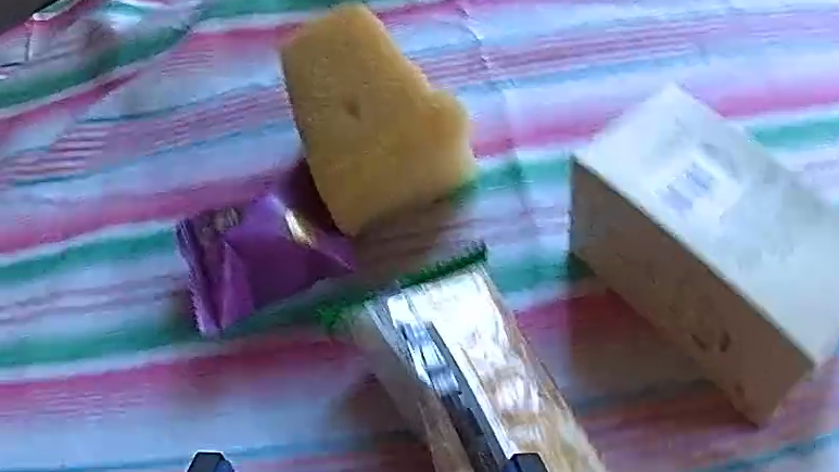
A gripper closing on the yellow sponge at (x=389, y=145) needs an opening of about 48 millimetres.
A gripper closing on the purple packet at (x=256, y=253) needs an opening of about 37 millimetres.
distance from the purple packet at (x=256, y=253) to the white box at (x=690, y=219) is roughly 138 millimetres
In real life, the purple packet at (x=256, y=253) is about 54 millimetres long.
